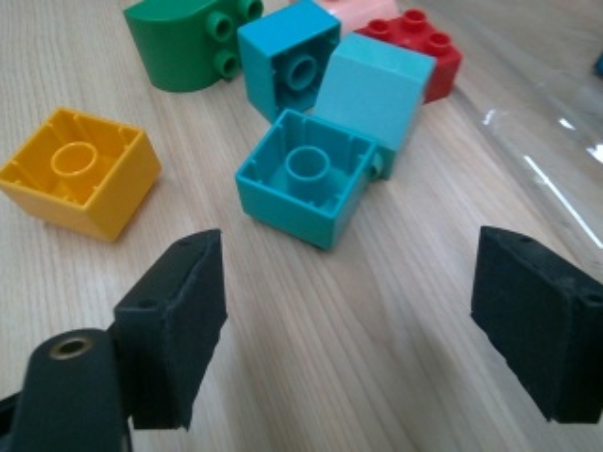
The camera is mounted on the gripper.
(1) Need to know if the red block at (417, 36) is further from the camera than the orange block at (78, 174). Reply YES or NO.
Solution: YES
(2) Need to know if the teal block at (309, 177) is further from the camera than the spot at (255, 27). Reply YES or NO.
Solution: NO
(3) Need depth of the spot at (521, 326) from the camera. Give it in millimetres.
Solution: 76 mm
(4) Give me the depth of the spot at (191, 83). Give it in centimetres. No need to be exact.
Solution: 17 cm
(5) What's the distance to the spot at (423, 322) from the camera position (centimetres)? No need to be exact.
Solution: 12 cm
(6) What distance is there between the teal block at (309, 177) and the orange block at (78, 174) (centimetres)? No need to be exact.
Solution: 7 cm
